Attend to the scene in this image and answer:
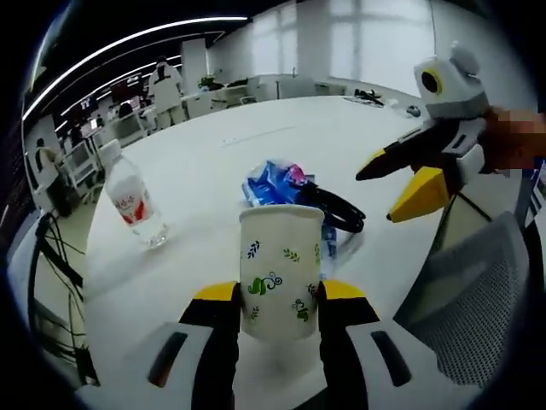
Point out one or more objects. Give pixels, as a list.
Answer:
- water bottle (132, 202)

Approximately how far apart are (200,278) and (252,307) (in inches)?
5.89

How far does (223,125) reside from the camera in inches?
27.53

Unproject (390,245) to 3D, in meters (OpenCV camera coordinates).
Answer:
(0.171, 0.064, 0.234)

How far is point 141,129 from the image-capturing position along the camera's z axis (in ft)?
5.379

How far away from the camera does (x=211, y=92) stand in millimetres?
2608

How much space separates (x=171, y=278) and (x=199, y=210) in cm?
13.8

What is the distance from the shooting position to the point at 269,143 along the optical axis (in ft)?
1.670

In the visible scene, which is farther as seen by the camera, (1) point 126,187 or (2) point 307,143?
(2) point 307,143

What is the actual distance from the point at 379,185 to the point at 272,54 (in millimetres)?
4047

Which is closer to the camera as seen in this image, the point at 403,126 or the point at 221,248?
the point at 221,248

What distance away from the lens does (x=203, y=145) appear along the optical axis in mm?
536

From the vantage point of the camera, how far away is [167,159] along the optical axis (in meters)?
0.487

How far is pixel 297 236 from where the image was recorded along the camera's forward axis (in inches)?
3.81

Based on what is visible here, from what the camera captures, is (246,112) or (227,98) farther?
(227,98)

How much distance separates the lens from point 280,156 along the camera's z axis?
1.458 ft

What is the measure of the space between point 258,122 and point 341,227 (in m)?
0.616

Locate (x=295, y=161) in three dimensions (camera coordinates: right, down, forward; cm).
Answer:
(4.0, -10.0, 42.2)
